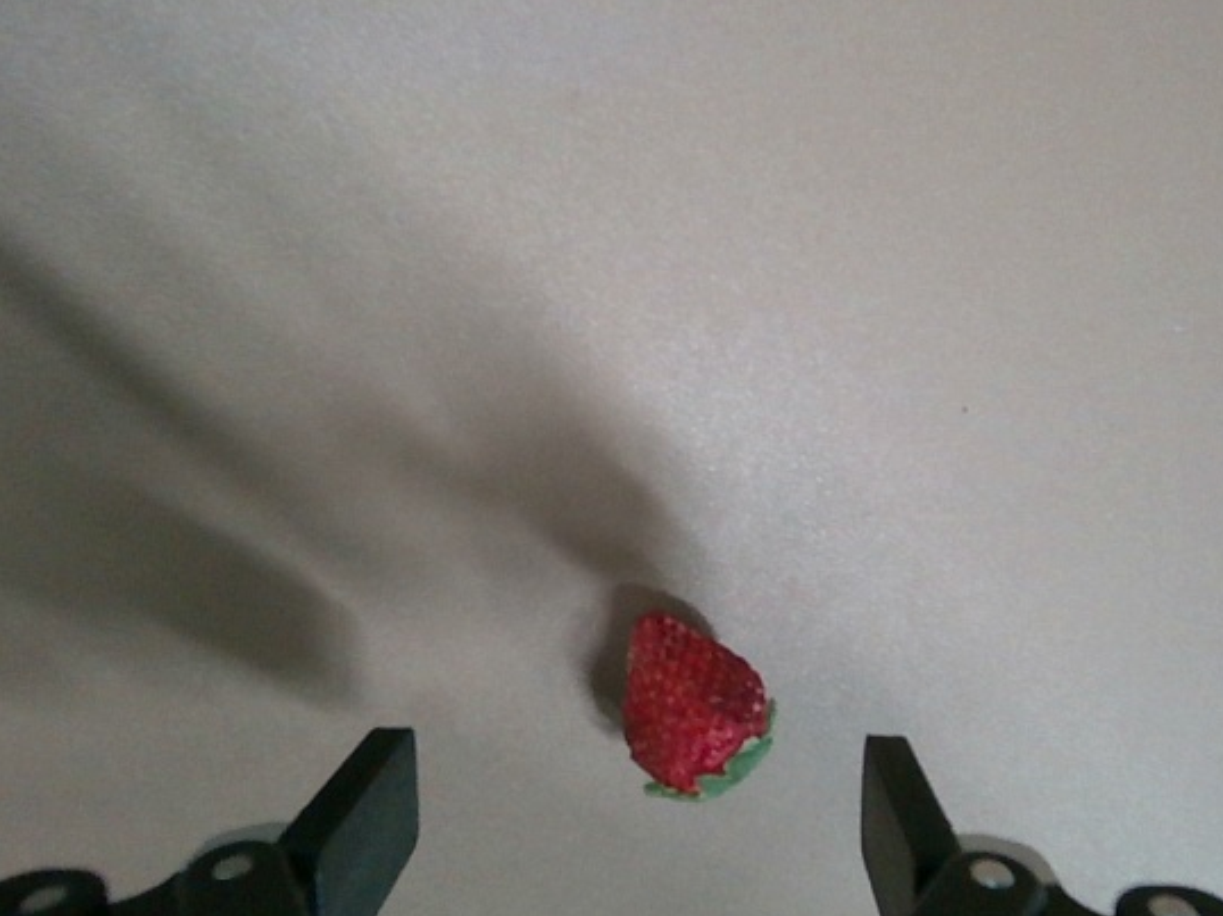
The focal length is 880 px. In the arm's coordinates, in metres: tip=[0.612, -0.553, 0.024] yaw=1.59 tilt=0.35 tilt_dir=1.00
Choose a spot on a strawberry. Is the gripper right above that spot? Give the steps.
Strawberry: pixel (696, 708)
Going straight down, the gripper lands at: (625, 757)
Gap right in the picture ≈ 0.012 m
Gap up in the picture ≈ 0.014 m
Picture right, in the arm's axes = (cos(yaw), sin(yaw)) = (cos(1.59), sin(1.59)) = (-0.019, 1.000)
Picture up, in the arm's axes = (-sin(yaw), cos(yaw)) = (-1.000, -0.019)
Move = gap right × picture right + gap up × picture up = 0.012 × (-0.019, 1.000) + 0.014 × (-1.000, -0.019) = (-0.014, 0.012) m
New position = tip + move = (0.612, -0.553) + (-0.014, 0.012) = (0.598, -0.541) m
Length of the move = √((-0.014)² + 0.012²) = 0.018 m
Lined up (within 0.02 m)? 0.018 < 0.02, so yes
